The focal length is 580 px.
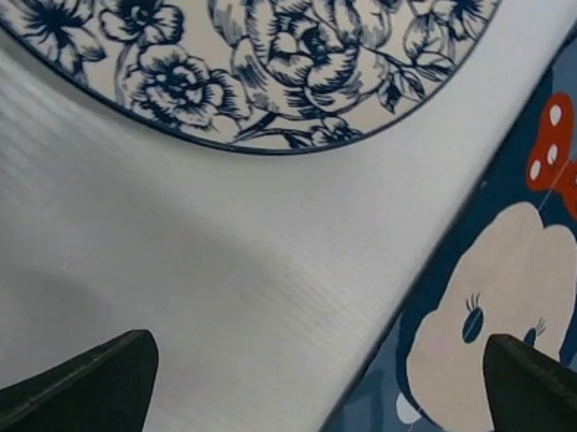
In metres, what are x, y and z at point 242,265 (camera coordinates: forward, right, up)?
(0.217, -0.017, -0.019)

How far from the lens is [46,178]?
17.9 centimetres

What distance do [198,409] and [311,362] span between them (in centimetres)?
5.2

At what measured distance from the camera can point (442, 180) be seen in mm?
262

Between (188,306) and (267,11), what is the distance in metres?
0.106

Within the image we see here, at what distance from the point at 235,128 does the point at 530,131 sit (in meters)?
0.166

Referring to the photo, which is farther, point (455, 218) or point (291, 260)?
point (455, 218)

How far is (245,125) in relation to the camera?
197mm

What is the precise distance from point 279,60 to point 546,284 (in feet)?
0.681

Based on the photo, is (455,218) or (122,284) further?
(455,218)

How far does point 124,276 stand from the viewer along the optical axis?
19.5 centimetres

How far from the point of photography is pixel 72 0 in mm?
175

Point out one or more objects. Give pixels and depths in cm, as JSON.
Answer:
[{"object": "plate", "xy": [245, 21], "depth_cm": 20.1}]

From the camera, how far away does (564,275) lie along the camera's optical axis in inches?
12.75

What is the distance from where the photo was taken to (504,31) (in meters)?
0.267

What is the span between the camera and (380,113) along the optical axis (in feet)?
0.733

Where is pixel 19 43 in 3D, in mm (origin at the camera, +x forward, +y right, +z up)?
(168, -73, 46)
